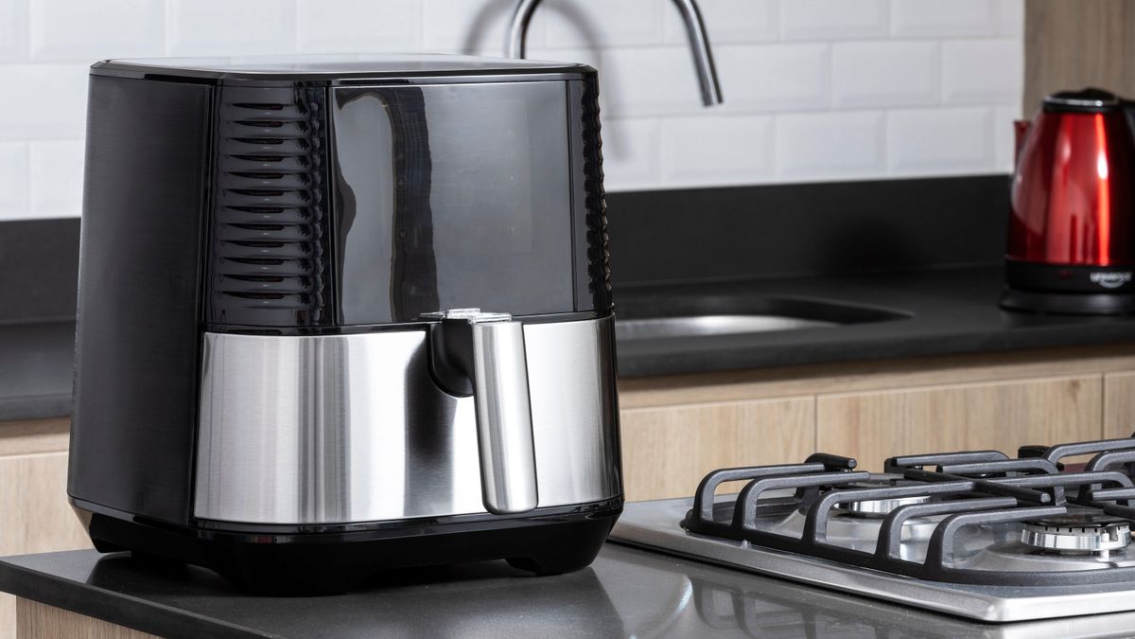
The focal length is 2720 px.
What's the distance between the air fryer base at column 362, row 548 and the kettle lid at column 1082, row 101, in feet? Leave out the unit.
6.7

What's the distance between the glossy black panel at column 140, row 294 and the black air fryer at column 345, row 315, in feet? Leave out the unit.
0.5

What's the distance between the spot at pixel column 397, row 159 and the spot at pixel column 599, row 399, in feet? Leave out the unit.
0.7

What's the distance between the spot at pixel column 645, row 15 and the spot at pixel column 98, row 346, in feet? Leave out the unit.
7.1

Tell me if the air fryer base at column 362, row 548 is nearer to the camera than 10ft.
yes

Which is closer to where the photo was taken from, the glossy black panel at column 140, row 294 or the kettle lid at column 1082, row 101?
glossy black panel

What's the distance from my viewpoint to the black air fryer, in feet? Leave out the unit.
5.6

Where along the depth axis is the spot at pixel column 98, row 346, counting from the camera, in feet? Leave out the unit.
5.9

